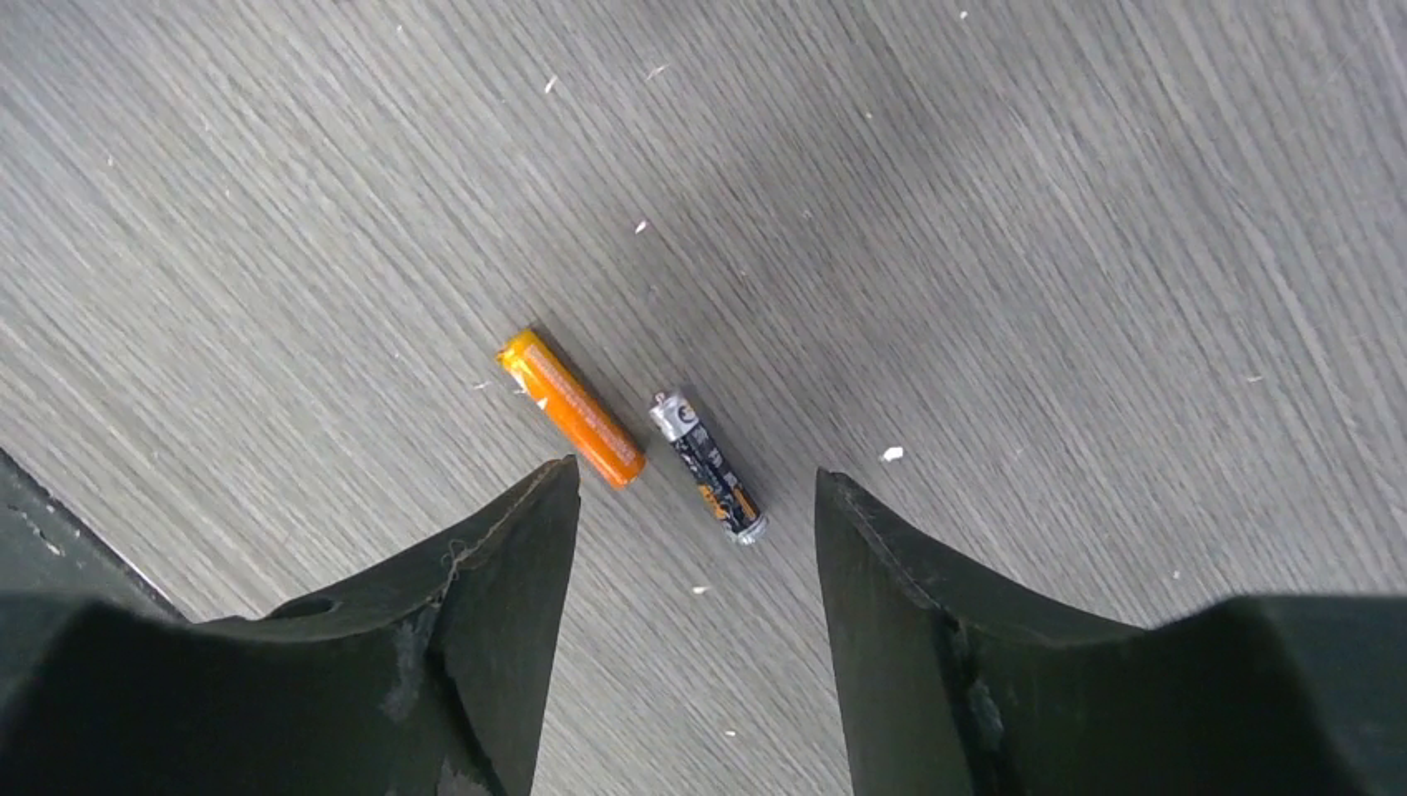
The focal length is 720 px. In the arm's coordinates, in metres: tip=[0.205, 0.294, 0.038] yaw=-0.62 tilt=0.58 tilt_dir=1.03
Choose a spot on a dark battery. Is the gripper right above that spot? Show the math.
Dark battery: pixel (671, 413)
Spot straight below the gripper: (699, 444)
Gap right in the picture ≈ -0.007 m
Gap up in the picture ≈ 0.007 m
Picture right, in the arm's axes = (cos(yaw), sin(yaw)) = (cos(-0.62), sin(-0.62)) = (0.814, -0.581)
Picture up, in the arm's axes = (-sin(yaw), cos(yaw)) = (0.581, 0.814)
Move = gap right × picture right + gap up × picture up = -0.007 × (0.814, -0.581) + 0.007 × (0.581, 0.814) = (-0.002, 0.010) m
Goal = tip + move = (0.205, 0.294) + (-0.002, 0.010) = (0.203, 0.304) m
Distance to move = √((-0.002)² + 0.010²) = 0.010 m
Lined up (within 0.02 m)? 0.010 < 0.02, so yes
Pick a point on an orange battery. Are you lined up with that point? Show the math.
Orange battery: pixel (530, 360)
Spot straight below the gripper: (699, 444)
Gap right in the picture ≈ -0.040 m
Gap up in the picture ≈ 0.020 m
Picture right, in the arm's axes = (cos(yaw), sin(yaw)) = (cos(-0.62), sin(-0.62)) = (0.814, -0.581)
Picture up, in the arm's axes = (-sin(yaw), cos(yaw)) = (0.581, 0.814)
Move = gap right × picture right + gap up × picture up = -0.040 × (0.814, -0.581) + 0.020 × (0.581, 0.814) = (-0.021, 0.040) m
Goal = tip + move = (0.205, 0.294) + (-0.021, 0.040) = (0.184, 0.334) m
Distance to move = √((-0.021)² + 0.040²) = 0.045 m
Lined up (within 0.02 m)? 0.045 ≥ 0.02, so no
